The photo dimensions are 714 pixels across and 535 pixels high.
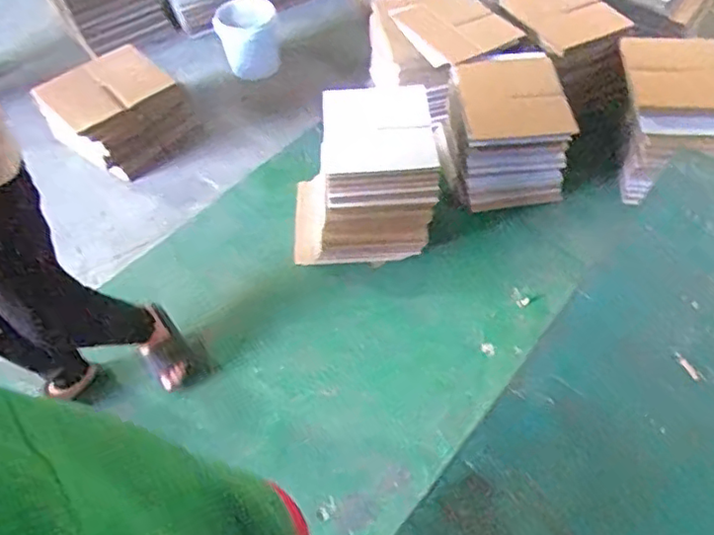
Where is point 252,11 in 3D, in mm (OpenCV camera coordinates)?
(-386, -951, 2355)

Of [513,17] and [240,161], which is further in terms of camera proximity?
[240,161]

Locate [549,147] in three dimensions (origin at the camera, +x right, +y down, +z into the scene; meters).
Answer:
(0.532, -0.332, 1.691)

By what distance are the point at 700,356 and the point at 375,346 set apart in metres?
1.065

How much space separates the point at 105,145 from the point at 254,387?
87.1cm

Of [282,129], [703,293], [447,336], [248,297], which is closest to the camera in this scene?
[703,293]

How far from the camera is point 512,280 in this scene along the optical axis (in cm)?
172.8

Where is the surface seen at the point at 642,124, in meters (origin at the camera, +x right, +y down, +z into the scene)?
(0.809, -0.405, 1.717)

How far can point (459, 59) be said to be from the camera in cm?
184.6

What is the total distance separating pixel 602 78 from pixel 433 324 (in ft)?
3.205

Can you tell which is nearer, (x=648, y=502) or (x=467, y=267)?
(x=648, y=502)

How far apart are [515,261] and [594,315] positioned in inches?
40.39

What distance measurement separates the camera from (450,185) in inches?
71.88

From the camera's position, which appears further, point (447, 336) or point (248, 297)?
point (248, 297)

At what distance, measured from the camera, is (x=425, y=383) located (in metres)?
1.636

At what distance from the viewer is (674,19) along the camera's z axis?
2054 mm

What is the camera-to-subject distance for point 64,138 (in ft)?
6.459

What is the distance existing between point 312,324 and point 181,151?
30.01 inches

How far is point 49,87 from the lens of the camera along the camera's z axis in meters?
1.804

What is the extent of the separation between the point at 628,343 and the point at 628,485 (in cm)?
18.0

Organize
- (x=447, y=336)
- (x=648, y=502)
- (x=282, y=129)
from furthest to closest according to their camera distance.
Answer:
(x=282, y=129), (x=447, y=336), (x=648, y=502)

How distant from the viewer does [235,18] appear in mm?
2343

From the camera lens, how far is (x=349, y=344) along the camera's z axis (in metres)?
1.714
